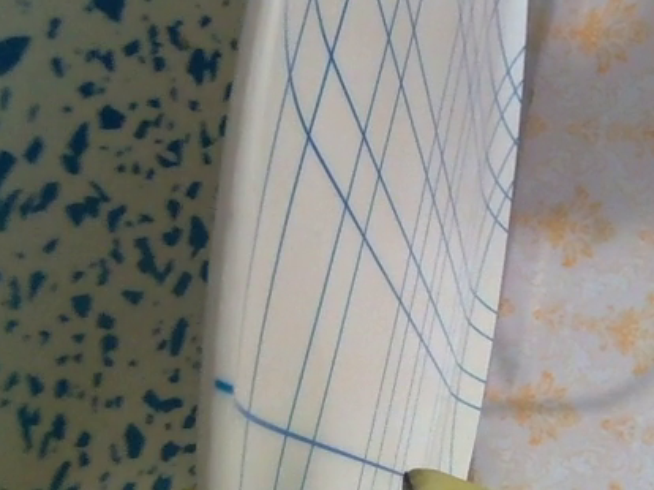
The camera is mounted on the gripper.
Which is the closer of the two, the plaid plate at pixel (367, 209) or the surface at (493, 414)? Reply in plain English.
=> Between the plaid plate at pixel (367, 209) and the surface at (493, 414), the lens is nearest to the plaid plate at pixel (367, 209).
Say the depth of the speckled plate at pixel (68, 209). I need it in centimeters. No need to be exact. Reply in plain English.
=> The distance from the camera to the speckled plate at pixel (68, 209) is 9cm.
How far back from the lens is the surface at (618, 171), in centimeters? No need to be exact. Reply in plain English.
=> In this image, the depth of the surface at (618, 171) is roughly 45cm.
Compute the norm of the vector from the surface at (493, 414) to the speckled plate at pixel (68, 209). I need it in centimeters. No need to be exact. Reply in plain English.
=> Straight-line distance, the surface at (493, 414) to the speckled plate at pixel (68, 209): 46cm.
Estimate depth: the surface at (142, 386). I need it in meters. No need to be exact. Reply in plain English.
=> In camera coordinates, the surface at (142, 386) has a depth of 0.11m.
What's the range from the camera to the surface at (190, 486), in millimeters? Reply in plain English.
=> Looking through the camera, the surface at (190, 486) is about 129mm away.
